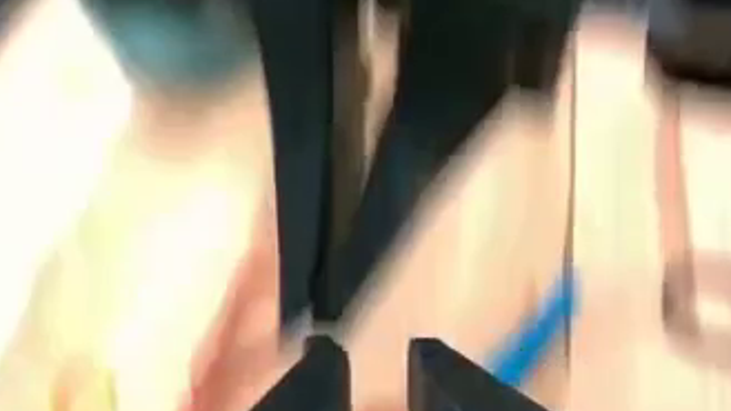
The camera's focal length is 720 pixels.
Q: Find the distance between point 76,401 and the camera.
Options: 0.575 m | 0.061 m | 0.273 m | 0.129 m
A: 0.273 m
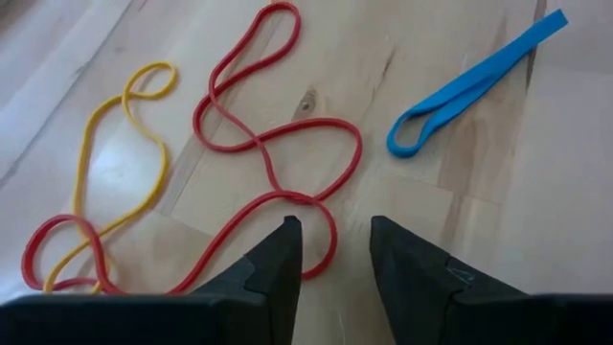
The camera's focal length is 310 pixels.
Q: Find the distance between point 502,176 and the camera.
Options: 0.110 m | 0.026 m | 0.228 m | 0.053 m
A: 0.110 m
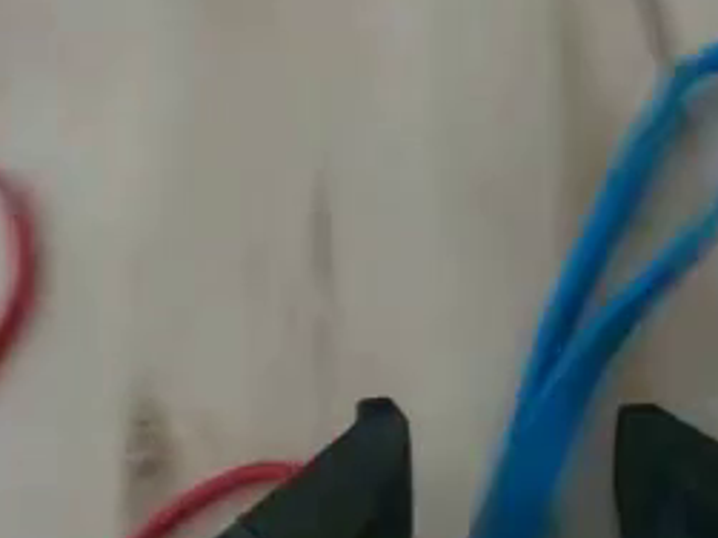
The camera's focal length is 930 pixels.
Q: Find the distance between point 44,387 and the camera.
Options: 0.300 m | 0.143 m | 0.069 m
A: 0.143 m
